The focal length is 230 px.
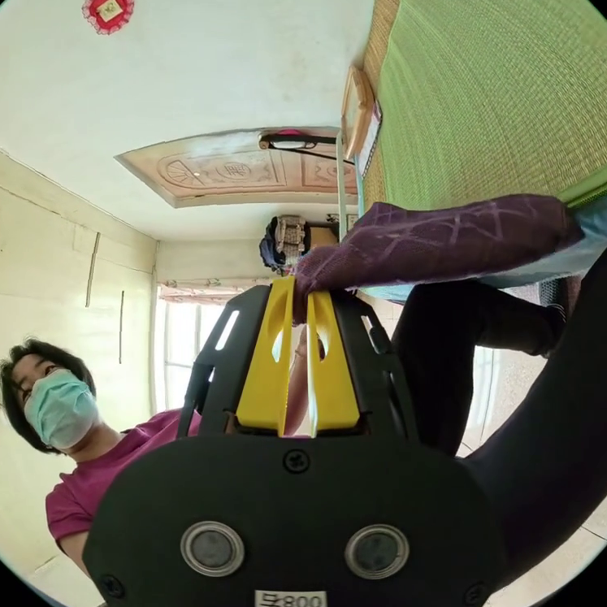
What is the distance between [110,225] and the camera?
8.989 feet

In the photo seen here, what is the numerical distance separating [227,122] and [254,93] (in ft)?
1.22

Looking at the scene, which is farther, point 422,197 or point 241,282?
point 241,282

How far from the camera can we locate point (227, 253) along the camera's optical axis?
3.86m

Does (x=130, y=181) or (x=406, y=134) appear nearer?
(x=406, y=134)

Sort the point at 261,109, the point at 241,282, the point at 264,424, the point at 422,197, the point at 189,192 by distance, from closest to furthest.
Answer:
the point at 264,424 → the point at 422,197 → the point at 261,109 → the point at 189,192 → the point at 241,282

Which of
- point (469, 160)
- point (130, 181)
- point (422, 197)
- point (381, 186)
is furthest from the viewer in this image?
point (130, 181)

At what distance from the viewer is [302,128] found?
1397 millimetres

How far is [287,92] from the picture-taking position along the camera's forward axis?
1046 millimetres

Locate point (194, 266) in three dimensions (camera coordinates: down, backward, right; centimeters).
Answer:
(-66.4, -389.4, -200.6)

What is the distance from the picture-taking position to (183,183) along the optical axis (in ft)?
7.39

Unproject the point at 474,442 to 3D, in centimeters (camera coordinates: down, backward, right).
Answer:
(77.5, -91.9, 92.8)

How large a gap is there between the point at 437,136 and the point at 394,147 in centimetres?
31.6

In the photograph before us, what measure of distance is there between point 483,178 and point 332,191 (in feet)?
8.10

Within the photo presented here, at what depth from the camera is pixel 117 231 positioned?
114.89 inches

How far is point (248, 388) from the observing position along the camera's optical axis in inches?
2.76

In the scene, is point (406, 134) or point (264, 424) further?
point (406, 134)

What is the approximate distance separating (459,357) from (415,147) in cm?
59.0

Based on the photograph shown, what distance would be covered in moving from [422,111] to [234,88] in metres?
1.24

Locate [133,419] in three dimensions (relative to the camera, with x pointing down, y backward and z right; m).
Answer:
(2.350, -3.469, -3.308)

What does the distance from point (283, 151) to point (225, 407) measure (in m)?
2.16

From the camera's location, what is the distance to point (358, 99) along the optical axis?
30.32 inches

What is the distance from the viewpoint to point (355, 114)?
86.8 centimetres
